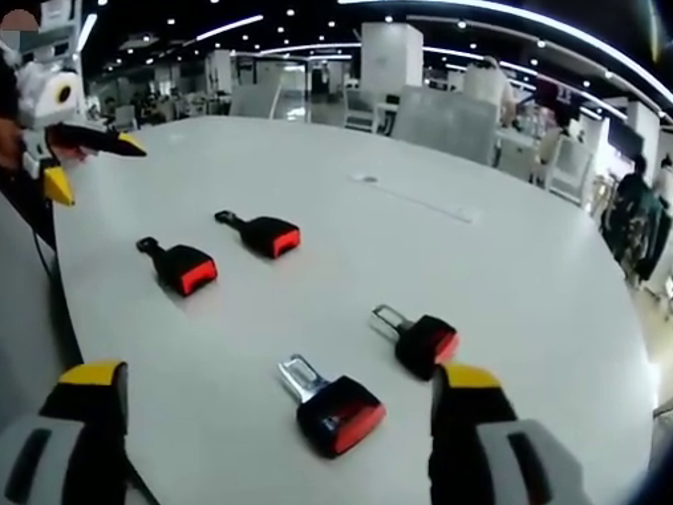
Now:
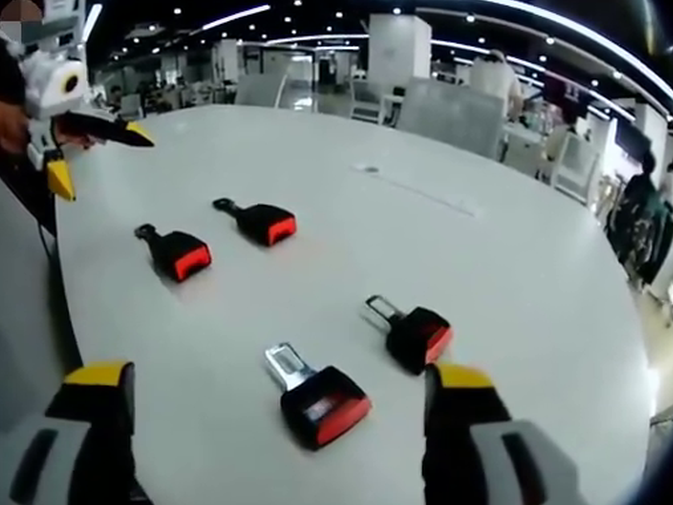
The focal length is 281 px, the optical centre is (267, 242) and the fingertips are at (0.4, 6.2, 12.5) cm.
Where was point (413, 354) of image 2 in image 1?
[422, 361]
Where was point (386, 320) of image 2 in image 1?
[395, 329]
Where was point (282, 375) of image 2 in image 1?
[296, 387]
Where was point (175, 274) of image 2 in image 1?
[181, 288]
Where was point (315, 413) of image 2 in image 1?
[332, 422]
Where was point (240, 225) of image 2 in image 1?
[244, 237]
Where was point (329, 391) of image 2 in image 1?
[345, 401]
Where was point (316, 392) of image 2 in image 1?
[332, 402]
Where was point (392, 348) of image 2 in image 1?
[401, 356]
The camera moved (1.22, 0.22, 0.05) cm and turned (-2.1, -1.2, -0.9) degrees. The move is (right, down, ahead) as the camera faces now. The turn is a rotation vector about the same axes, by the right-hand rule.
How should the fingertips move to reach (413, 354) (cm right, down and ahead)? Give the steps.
Same point in image 1: (422, 361)
Lens distortion: too large to triangulate
Depth by eye ~ 18.8 cm
Right of the camera ~ 11.6 cm
Down from the camera ~ 8.8 cm
From the fingertips = (right, down, depth) - fingertips = (11.6, 8.8, 18.8) - (0.4, 6.2, 12.5) = (11.2, 2.6, 6.3) cm
Between the fingers? no
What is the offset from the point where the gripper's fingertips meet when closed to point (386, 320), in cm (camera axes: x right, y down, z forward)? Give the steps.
Same point in image 1: (395, 329)
Lens distortion: too large to triangulate
Depth by eye ~ 22.8 cm
Right of the camera ~ 10.7 cm
Down from the camera ~ 7.0 cm
From the fingertips = (right, down, depth) - fingertips = (10.7, 7.0, 22.8) - (0.4, 6.2, 12.5) = (10.3, 0.8, 10.3) cm
Between the fingers? no
